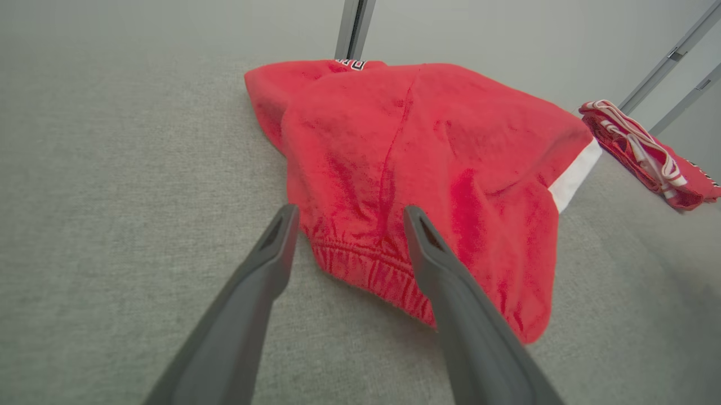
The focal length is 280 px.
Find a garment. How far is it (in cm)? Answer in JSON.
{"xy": [396, 136], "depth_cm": 15.4}
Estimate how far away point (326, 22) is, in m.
0.577
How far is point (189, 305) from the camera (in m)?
0.119
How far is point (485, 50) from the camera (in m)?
0.711
